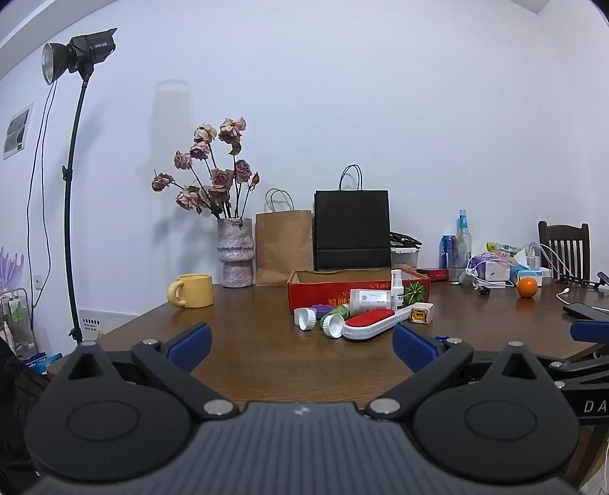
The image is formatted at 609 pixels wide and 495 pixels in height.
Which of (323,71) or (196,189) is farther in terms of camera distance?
(323,71)

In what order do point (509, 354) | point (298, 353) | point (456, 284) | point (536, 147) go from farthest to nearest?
point (536, 147), point (456, 284), point (298, 353), point (509, 354)

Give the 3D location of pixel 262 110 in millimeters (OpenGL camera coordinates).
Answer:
(-163, 574, -1023)

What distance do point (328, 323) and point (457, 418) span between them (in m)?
0.415

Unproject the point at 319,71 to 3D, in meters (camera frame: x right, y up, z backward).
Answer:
(0.064, 0.759, -1.005)

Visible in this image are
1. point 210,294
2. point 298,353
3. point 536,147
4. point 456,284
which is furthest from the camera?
point 536,147

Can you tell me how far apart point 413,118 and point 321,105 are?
384 mm

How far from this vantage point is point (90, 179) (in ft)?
3.474

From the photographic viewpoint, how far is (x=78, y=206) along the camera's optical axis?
106.8 centimetres

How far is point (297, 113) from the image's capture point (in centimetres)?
102.1

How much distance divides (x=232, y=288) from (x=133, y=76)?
117.4 cm

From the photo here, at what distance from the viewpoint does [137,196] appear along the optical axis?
3.476 feet

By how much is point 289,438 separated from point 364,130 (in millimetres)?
1126

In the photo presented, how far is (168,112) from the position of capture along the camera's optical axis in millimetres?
1032

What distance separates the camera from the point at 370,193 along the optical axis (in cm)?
93.0

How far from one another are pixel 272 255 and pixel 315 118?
0.556 meters

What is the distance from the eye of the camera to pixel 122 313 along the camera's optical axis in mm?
1088

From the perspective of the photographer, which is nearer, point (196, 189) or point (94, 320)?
point (196, 189)

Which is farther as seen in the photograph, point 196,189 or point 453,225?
point 453,225

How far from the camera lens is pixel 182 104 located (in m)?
1.028

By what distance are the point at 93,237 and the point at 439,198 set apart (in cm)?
154.3

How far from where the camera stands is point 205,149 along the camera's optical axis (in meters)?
0.800

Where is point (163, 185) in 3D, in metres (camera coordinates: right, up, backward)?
(-0.491, 0.242, -0.890)
